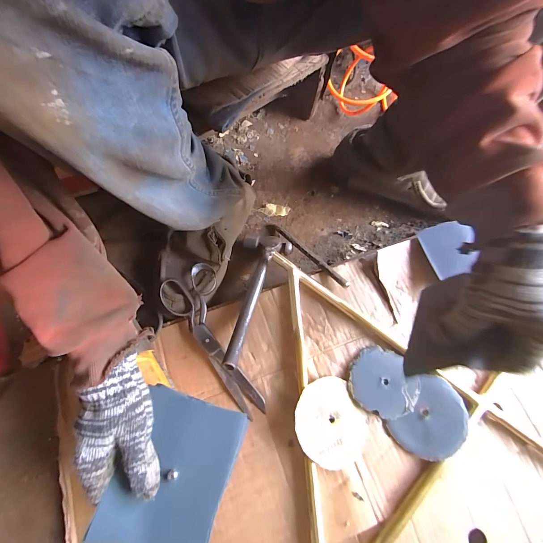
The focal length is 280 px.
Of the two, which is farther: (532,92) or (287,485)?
(287,485)

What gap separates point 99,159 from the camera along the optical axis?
0.620 feet

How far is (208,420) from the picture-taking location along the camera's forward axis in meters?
0.323

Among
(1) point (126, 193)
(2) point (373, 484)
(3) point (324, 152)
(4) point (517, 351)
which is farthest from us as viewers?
(3) point (324, 152)

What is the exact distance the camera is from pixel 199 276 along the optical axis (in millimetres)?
450

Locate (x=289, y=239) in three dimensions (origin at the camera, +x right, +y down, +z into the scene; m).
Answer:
(0.032, -0.059, 0.512)

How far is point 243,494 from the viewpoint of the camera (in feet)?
1.195

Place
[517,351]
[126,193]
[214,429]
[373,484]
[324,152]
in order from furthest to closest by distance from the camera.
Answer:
[324,152]
[373,484]
[214,429]
[517,351]
[126,193]

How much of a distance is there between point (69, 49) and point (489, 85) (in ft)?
0.976

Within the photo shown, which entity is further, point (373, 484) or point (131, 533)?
point (373, 484)

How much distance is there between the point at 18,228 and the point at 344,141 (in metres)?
0.497

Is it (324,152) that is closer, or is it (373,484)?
(373,484)

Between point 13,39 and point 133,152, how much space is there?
0.087m

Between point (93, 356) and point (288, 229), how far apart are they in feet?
1.240

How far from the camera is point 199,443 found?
31.2 centimetres

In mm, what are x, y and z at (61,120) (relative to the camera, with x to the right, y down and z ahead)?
(-113, -82, 151)

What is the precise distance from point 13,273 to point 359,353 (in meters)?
0.415

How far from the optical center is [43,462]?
0.376 meters

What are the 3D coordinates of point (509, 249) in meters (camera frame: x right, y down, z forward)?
(0.201, -0.018, 0.236)

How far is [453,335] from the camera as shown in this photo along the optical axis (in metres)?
0.288

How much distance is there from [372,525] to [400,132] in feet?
1.711

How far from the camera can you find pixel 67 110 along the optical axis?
15.1cm

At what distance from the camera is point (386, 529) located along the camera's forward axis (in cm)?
34.3
